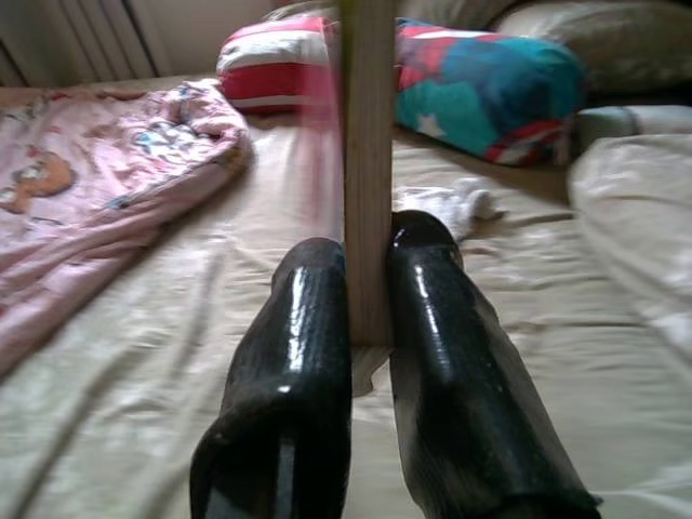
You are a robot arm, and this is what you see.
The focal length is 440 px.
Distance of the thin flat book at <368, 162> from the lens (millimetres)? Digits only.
81
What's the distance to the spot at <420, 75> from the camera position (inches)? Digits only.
30.5
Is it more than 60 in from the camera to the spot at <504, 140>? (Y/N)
N
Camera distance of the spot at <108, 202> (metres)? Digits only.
0.715
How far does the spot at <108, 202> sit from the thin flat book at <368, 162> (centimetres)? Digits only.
75.0
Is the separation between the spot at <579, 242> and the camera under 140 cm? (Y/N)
Y
